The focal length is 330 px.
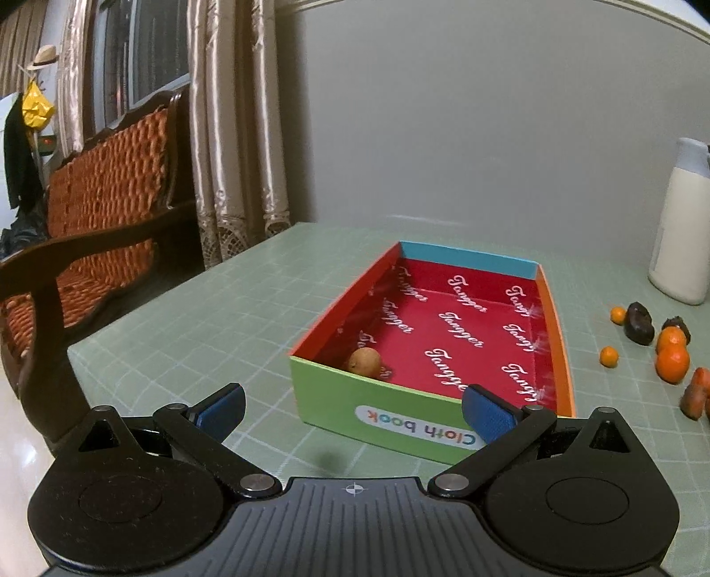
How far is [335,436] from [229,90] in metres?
0.68

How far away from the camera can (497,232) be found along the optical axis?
1.887 ft

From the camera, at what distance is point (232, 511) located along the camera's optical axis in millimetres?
50

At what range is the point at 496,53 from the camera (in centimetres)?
42.6

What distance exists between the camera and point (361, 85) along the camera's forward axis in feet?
1.86

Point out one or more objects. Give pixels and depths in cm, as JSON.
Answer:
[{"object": "box", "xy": [426, 426], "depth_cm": 17.0}, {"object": "desk", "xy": [187, 311], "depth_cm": 35.9}]

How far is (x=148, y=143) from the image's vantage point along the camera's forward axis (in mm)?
690

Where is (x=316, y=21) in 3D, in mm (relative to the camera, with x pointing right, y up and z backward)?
(-81, 628, -528)

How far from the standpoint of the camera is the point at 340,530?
48 millimetres

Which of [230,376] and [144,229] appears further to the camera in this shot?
[144,229]

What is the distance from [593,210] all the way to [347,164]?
502 mm

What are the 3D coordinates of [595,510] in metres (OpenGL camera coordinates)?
(0.047, -0.039, -0.042)

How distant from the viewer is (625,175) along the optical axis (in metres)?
0.41

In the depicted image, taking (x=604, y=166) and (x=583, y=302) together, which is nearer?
(x=583, y=302)

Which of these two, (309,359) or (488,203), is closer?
(309,359)

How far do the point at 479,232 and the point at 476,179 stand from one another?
0.10m

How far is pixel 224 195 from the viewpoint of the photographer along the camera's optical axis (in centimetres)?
63.1

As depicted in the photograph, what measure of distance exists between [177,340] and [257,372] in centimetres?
11.0
